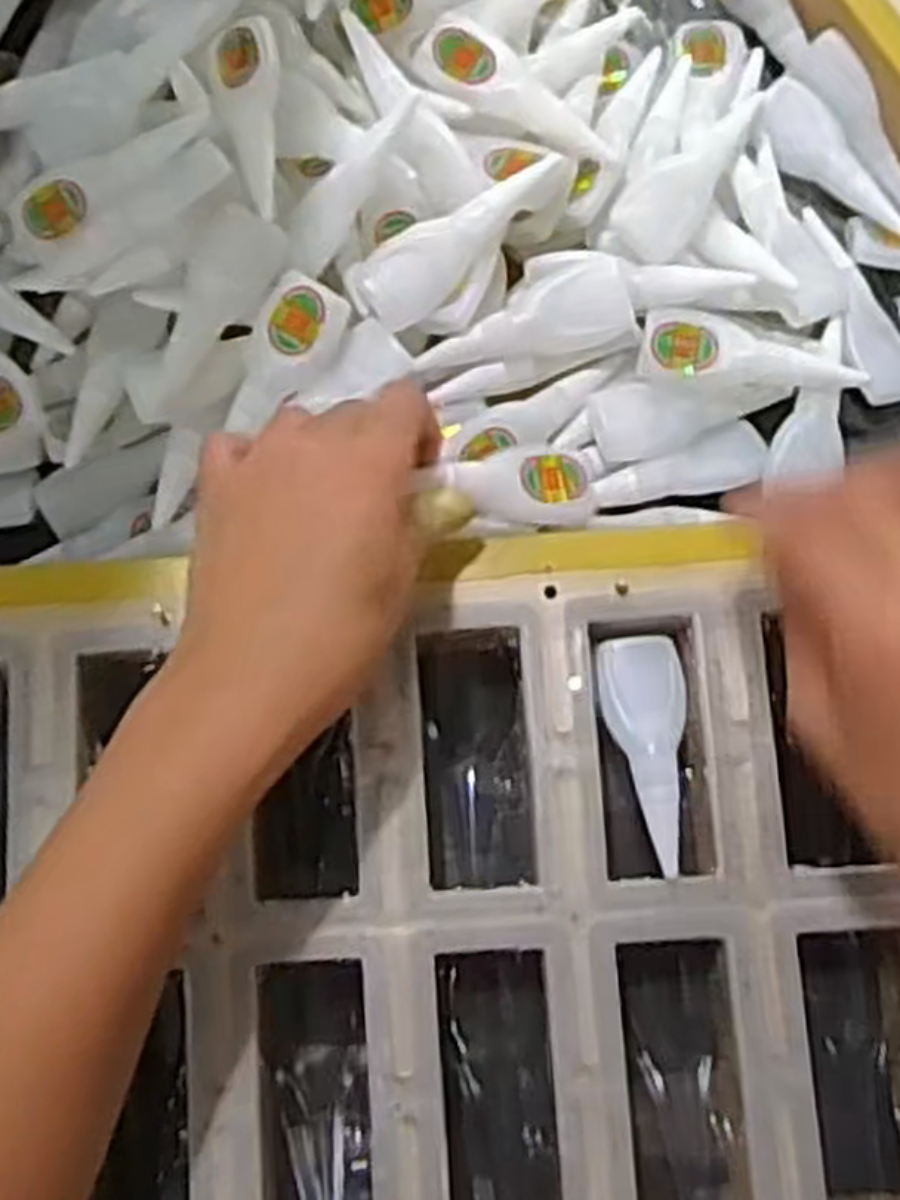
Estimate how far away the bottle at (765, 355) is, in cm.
46.5
